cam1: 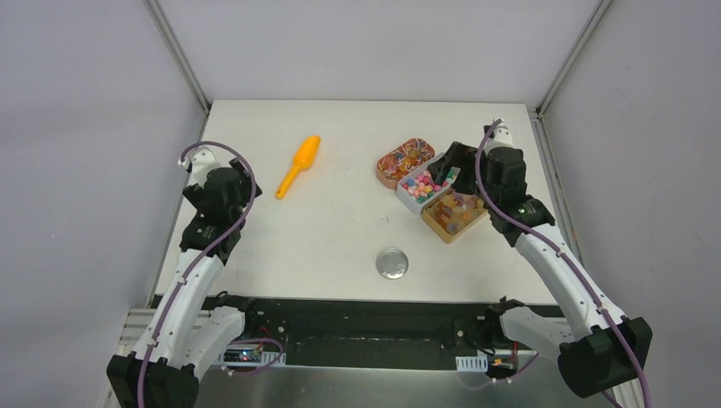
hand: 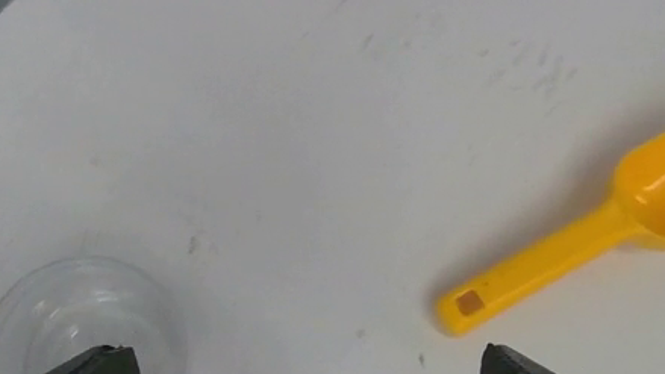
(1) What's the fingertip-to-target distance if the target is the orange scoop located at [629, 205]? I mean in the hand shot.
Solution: About 0.268 m.
